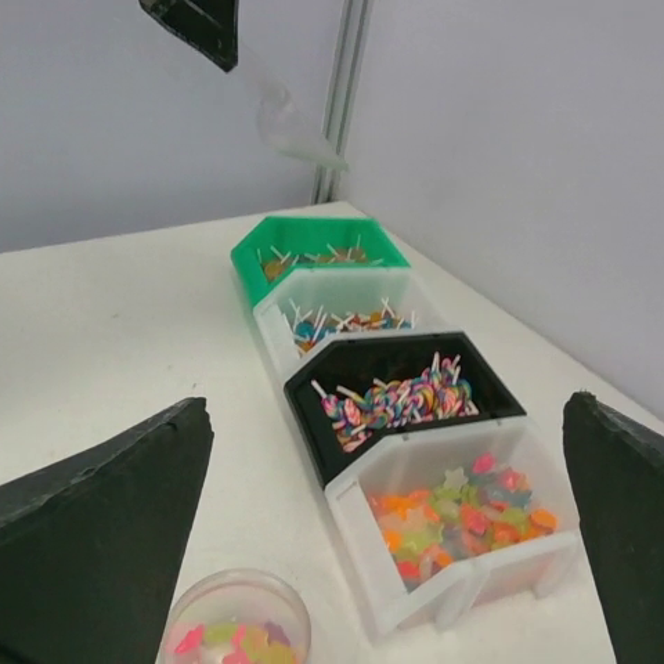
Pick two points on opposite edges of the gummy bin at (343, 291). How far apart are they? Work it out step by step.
Physical size ≈ 18.9 cm
Edges: (261, 335), (423, 285)
Size in the image = √((423 - 261)² + (335 - 285)²) = 170 px
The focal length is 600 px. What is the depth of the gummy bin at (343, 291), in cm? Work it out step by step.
Depth = focal length × physical size / size in the image = 600 × 18.9 / 170 = 66.7 cm
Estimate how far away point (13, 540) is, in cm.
7.1
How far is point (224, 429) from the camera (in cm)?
53.3
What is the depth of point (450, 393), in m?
0.571
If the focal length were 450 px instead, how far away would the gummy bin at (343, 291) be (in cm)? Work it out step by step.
Depth = focal length × physical size / size in the image = 450 × 18.9 / 170 = 50.0 cm
